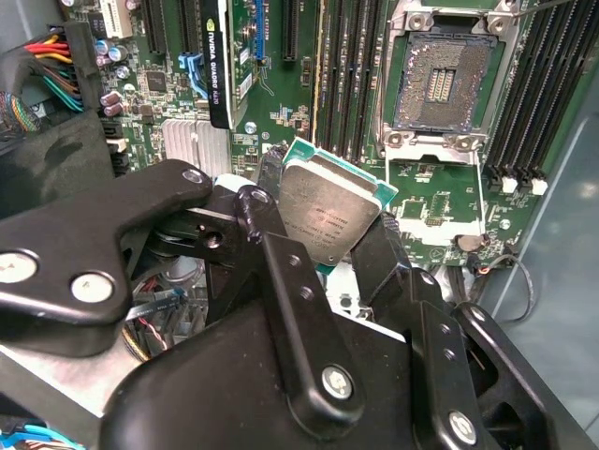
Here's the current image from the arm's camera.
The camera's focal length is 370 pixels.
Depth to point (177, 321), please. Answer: About 27.4 centimeters
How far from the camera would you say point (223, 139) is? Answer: About 25.3 centimeters
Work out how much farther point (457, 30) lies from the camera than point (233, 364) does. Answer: About 14.8 centimeters
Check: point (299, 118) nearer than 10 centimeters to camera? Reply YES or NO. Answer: NO
